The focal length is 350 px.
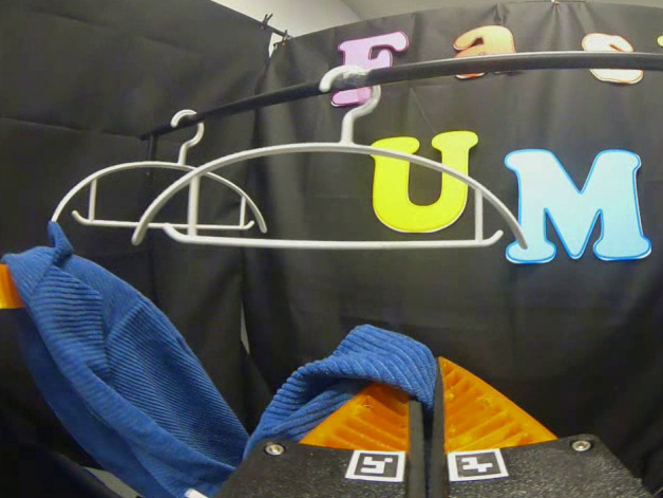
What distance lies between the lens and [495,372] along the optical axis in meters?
0.707

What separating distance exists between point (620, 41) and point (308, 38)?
112.9cm

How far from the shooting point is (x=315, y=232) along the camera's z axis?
3.281ft

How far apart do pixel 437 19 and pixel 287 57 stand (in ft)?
1.957

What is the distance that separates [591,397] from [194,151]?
137.6 cm

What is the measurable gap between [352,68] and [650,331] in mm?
877

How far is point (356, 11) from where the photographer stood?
2.446 metres

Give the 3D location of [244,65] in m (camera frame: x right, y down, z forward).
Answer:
(-0.389, -0.763, 1.101)

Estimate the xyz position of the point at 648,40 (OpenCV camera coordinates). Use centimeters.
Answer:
(89.6, -69.6, 46.8)

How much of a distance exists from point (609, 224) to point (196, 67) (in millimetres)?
1341

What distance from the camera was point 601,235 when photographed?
0.576 metres

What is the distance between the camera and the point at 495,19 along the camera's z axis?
0.743 m

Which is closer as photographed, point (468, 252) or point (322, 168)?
point (468, 252)

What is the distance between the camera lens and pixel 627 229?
1.771 ft

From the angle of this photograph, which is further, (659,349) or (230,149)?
(230,149)

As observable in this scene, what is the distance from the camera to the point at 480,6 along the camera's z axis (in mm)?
767

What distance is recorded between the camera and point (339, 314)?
0.932m

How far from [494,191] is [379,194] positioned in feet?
1.023

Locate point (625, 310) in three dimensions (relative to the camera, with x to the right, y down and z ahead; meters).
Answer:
(0.647, 0.194, 0.547)

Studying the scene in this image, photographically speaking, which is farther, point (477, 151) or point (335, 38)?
point (335, 38)

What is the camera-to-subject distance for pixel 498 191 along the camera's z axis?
723 mm
